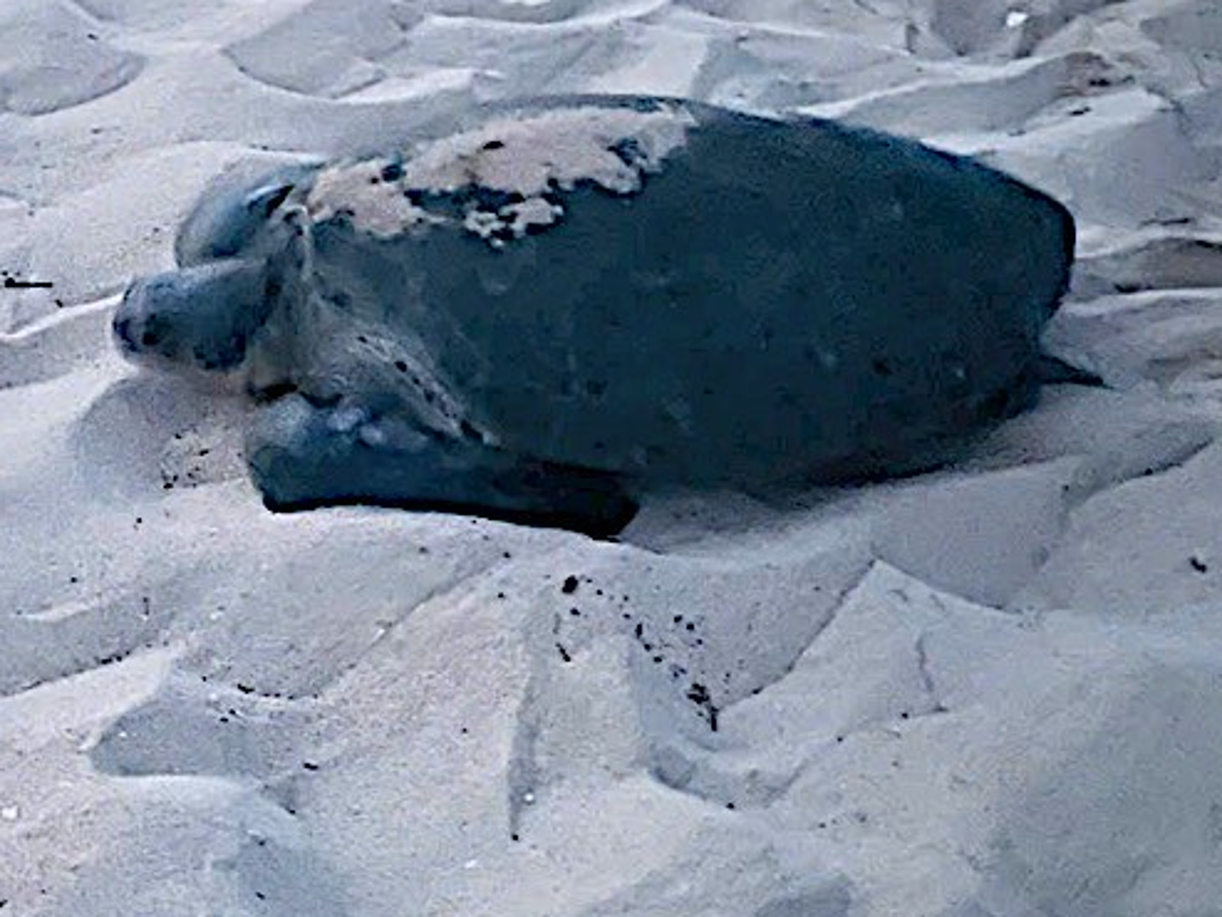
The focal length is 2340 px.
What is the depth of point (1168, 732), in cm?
265.6
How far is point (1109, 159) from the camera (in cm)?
366.9
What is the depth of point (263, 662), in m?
2.895
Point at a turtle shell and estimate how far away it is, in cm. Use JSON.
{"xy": [680, 286], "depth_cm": 304.7}
